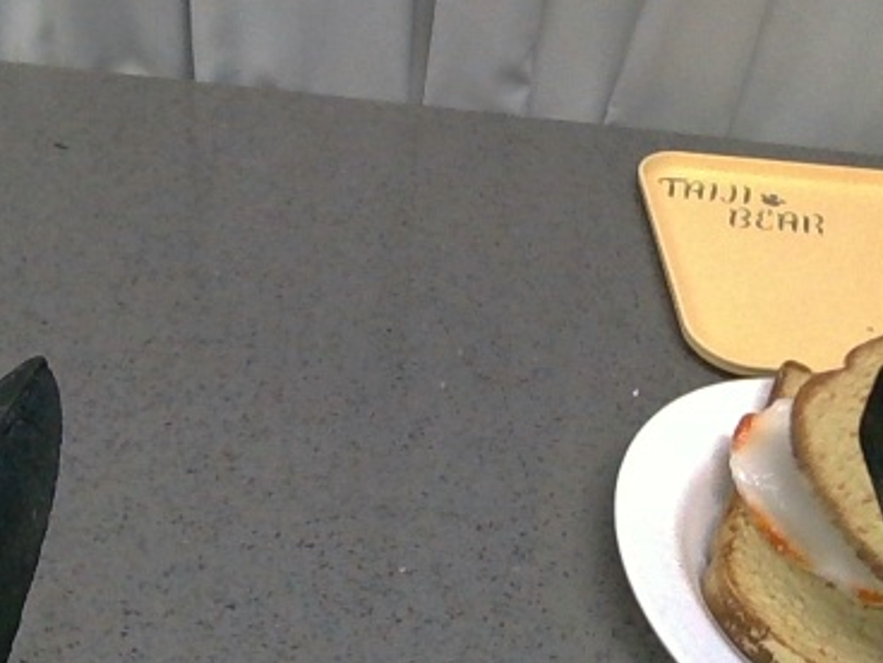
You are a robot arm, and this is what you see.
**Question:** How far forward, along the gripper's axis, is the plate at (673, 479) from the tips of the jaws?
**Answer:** About 226 mm, forward only.

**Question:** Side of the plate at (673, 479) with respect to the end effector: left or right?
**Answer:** Right.

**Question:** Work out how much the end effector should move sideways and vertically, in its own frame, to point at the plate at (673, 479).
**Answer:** It's 125 mm to the right and 241 mm down.

